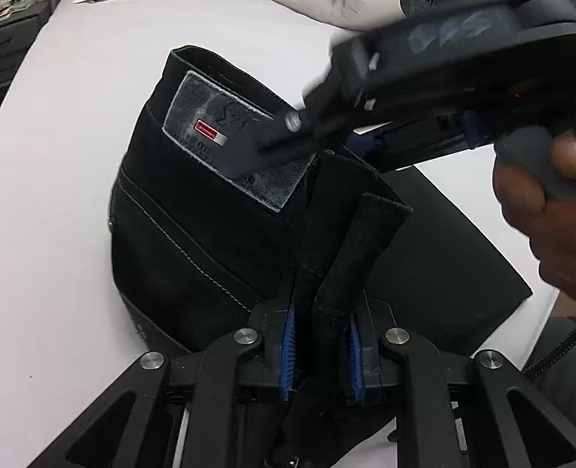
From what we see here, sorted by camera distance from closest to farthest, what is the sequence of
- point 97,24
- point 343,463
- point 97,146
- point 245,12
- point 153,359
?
point 153,359 < point 343,463 < point 97,146 < point 97,24 < point 245,12

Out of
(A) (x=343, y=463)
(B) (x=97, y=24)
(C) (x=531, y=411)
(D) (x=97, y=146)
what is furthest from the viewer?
(B) (x=97, y=24)

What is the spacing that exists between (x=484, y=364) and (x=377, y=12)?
118.1 cm

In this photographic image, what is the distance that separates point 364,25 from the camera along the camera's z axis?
897 millimetres

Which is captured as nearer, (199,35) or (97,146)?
(97,146)

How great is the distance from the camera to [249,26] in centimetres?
81.2

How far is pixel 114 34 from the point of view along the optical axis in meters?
0.63

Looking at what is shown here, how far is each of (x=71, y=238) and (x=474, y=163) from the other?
2.338 feet

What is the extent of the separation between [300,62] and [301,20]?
47.8cm

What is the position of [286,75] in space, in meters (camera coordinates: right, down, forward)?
(-0.010, -0.354, 0.628)

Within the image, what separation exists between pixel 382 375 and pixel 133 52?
0.79m

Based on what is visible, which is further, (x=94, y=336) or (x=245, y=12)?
(x=245, y=12)

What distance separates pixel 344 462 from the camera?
215 mm

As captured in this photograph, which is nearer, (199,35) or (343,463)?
(343,463)

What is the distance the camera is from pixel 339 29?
3.199ft

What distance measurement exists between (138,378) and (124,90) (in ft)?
1.89

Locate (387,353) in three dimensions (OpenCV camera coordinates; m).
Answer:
(0.026, 0.033, 0.076)

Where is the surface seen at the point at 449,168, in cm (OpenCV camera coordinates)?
(30.1, -11.9, 51.1)

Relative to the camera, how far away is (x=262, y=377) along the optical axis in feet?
0.23

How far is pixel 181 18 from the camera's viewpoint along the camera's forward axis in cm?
76.8

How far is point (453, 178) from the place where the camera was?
1.620ft

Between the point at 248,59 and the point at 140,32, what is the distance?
354 millimetres

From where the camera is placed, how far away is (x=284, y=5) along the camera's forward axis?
1094 mm
